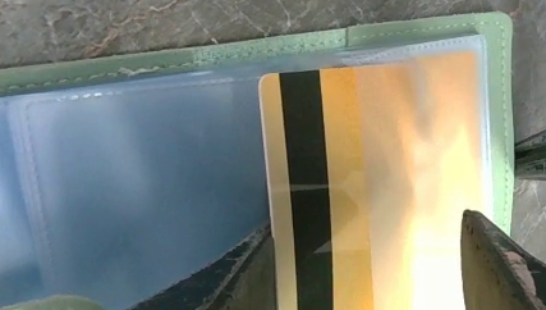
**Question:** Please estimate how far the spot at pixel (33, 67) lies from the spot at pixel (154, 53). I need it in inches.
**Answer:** 1.0 in

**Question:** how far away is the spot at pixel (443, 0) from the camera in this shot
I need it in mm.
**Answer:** 165 mm

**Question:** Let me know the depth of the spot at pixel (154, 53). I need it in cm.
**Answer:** 13.6 cm

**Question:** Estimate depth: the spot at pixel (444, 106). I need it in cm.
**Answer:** 15.8 cm

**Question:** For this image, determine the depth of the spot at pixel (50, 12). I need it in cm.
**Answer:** 12.7 cm

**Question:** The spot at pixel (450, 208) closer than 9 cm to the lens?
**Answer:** no

